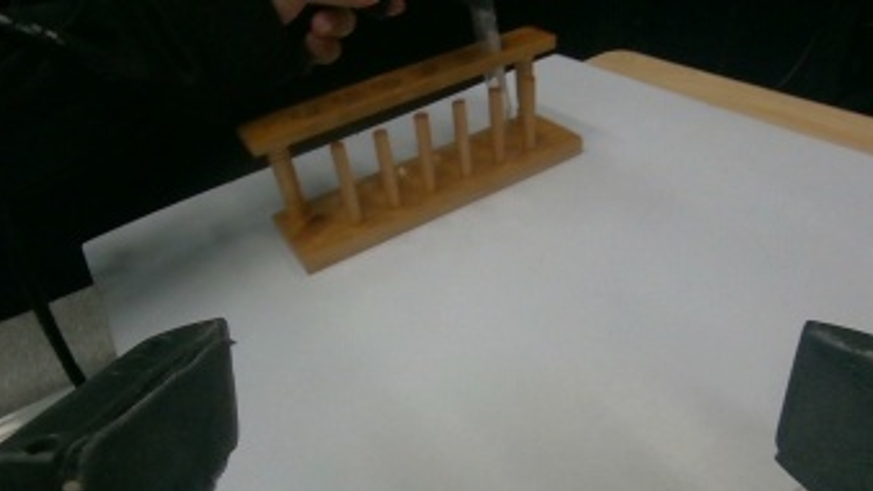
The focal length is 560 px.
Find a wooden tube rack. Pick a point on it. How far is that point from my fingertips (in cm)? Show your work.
Where the fingertips would meet: at (492, 342), depth ≈ 11.2 cm
Wooden tube rack: at (334, 226), depth ≈ 39.2 cm
Ahead = object depth - fingertip depth = 39.2 - 11.2 = 28.0 cm
Right of the fingertips ≈ -8.8 cm
Down from the fingertips ≈ -6.5 cm
Straight-line distance = √(ahead² + right² + down²) = √(28.0² + (-8.8)² + (-6.5)²) = 30.1 cm
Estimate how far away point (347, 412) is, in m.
0.29
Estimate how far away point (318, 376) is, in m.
0.31
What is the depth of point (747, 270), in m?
0.33
